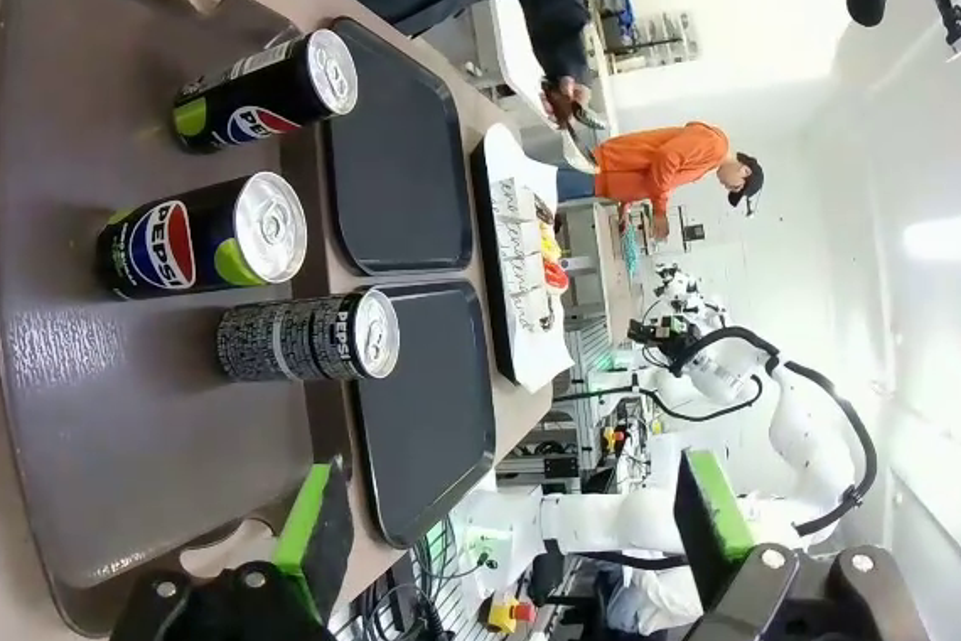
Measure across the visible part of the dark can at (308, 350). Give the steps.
Real size ≈ 4.7 cm
Opposite edges: (305, 299), (311, 378)
Apparent size = √((311 − 305)² + (378 − 299)²) = 79 px
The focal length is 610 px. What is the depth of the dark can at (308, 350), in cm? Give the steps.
Distance = focal length × real size / apparent size = 610 × 4.7 / 79 = 36.3 cm
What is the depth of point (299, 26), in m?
0.489
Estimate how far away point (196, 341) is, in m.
0.354
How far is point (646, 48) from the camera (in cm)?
427.5
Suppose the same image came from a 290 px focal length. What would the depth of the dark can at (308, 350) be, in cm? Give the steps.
Distance = focal length × real size / apparent size = 290 × 4.7 / 79 = 17.3 cm
